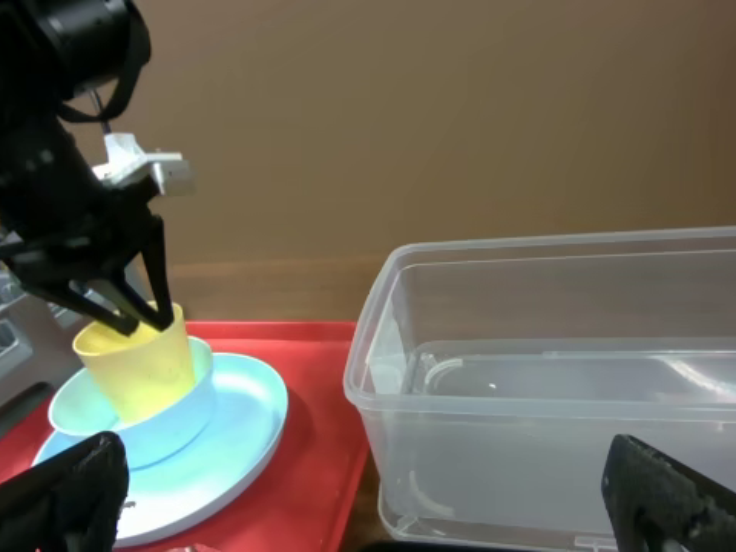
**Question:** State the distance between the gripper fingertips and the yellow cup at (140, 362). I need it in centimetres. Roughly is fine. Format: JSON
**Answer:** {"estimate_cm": 29}

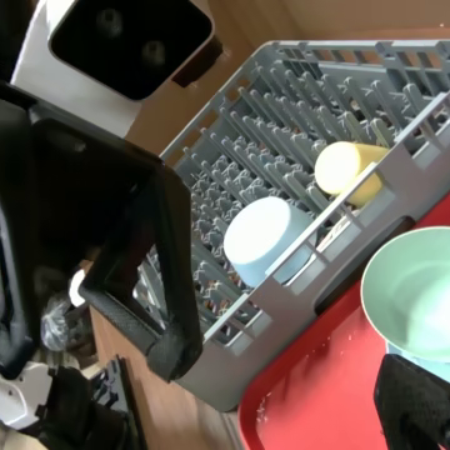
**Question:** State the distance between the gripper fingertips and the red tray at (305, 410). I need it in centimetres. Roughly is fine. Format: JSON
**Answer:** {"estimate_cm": 38}

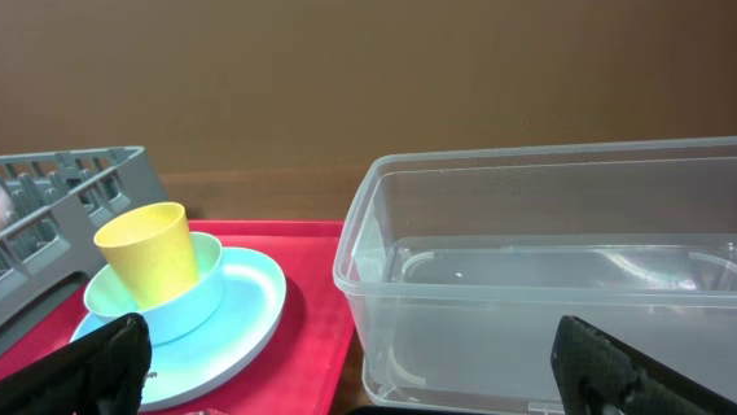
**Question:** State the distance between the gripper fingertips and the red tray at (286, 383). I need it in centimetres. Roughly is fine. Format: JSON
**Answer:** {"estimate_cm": 24}

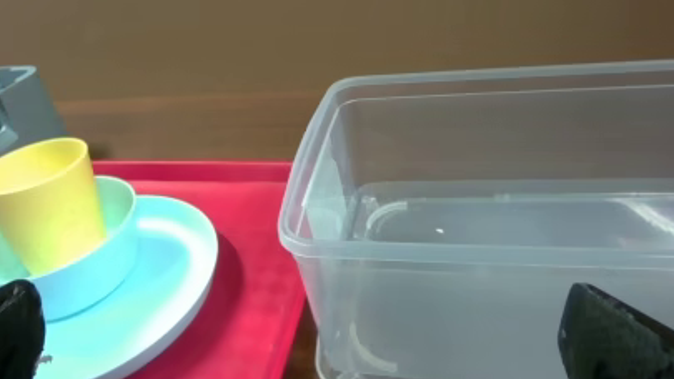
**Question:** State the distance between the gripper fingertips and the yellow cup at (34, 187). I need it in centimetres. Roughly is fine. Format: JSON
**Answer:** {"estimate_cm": 29}

